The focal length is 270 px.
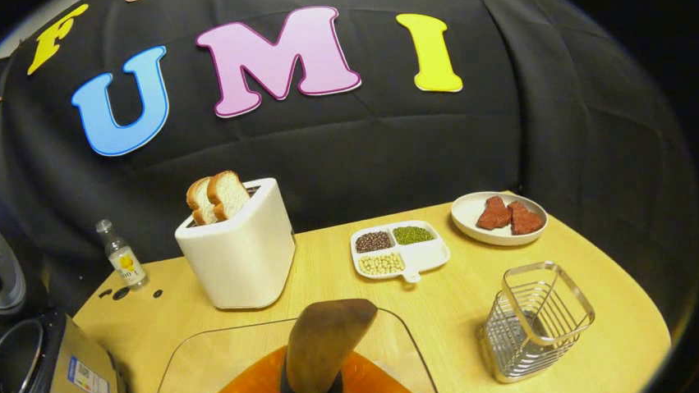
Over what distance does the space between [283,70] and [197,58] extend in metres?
0.233

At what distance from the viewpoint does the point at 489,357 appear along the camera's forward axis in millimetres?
212

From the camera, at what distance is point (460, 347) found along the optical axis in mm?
242

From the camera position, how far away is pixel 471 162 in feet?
2.635

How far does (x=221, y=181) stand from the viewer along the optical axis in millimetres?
370

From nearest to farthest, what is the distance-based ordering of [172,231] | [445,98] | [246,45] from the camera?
[246,45] → [172,231] → [445,98]

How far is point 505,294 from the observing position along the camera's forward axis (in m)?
0.203

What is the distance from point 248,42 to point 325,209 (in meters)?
0.562

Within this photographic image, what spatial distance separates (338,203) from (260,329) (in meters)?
0.454

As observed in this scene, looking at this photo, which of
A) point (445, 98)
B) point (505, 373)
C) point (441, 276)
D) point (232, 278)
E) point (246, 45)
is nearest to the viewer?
point (505, 373)

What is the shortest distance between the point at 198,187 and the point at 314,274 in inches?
10.06

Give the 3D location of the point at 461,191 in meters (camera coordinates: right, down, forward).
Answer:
(0.372, -0.029, 0.822)

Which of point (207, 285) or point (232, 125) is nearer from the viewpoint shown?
point (207, 285)

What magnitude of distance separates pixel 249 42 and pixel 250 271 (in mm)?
622

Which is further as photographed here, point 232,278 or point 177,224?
point 177,224

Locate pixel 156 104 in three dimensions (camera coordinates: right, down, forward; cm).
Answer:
(-47.3, -29.7, 50.4)

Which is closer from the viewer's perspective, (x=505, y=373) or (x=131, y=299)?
(x=505, y=373)

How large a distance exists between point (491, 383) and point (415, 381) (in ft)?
0.298

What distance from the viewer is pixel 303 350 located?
88 millimetres

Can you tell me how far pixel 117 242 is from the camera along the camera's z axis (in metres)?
0.413

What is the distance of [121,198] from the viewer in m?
0.531

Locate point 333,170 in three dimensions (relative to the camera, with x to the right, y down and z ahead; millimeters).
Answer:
(-41, -78, 685)

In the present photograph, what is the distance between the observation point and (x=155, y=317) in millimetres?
340
